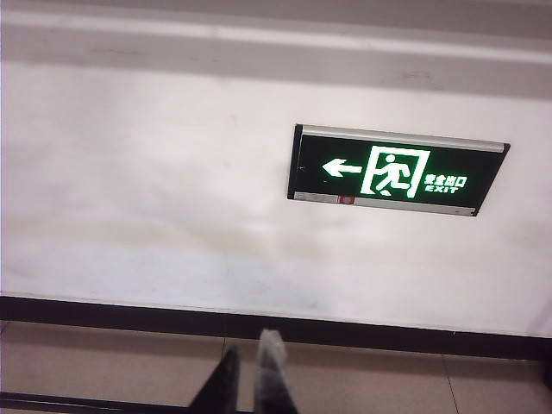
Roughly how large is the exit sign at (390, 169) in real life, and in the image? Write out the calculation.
Actual span ≈ 37.4 cm
Endpoints: (291, 161), (492, 179)
Span in the image = √((492 − 291)² + (179 − 161)²) = 202 px
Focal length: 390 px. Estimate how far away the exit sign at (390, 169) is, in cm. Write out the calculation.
Depth = focal length × actual span ÷ span in the image = 390 × 37.4 ÷ 202 = 72.2 cm
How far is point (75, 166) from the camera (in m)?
0.750
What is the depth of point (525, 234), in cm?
81.5
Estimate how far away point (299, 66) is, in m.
0.631
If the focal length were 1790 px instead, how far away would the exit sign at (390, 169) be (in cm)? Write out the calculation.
Depth = focal length × actual span ÷ span in the image = 1790 × 37.4 ÷ 202 = 331.4 cm
